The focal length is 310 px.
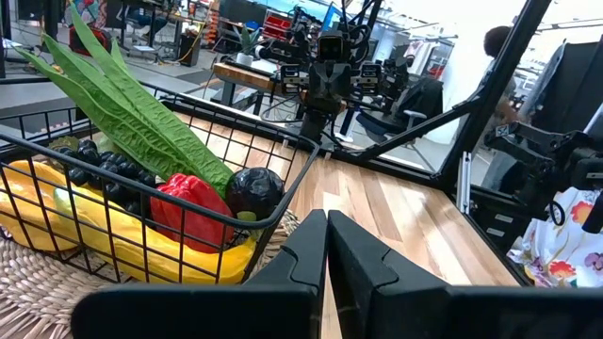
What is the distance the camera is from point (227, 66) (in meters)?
1.762

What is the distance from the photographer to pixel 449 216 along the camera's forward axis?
63.7cm

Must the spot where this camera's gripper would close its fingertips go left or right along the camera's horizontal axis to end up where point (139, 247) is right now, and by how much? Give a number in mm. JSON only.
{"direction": "left", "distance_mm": 145}

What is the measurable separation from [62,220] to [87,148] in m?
0.076

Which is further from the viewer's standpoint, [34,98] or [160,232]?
[34,98]

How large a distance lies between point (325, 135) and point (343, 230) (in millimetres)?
678

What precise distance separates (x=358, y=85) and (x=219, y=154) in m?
0.297

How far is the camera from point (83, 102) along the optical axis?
31.4 cm

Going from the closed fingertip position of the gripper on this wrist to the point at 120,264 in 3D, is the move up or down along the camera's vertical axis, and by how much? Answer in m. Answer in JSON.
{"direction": "down", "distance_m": 0.061}

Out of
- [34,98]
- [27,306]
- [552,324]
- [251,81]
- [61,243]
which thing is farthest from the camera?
[34,98]

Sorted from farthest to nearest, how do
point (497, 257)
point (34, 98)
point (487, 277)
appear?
point (34, 98)
point (497, 257)
point (487, 277)

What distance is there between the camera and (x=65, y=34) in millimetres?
4639

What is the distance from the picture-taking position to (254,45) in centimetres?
183.4

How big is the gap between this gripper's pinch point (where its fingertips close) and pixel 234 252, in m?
0.188

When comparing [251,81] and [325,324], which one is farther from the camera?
[251,81]

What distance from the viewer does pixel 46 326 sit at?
216mm

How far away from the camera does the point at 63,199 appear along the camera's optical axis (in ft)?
0.814

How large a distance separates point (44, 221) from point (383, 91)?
520mm

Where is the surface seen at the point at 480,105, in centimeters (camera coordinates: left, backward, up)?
(-40.5, -69.3, 15.2)

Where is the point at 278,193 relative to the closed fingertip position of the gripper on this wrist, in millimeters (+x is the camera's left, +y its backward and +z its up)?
(36, -212, -3)

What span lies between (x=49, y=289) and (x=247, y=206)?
17.1cm

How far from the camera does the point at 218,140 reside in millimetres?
648

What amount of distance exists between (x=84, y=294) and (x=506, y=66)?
813mm

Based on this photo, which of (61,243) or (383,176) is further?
(383,176)

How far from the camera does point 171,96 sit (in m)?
0.776

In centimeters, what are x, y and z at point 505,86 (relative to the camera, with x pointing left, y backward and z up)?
(-44.8, -66.9, 19.1)

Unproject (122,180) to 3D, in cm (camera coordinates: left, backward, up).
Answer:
(12.5, -20.9, -0.6)
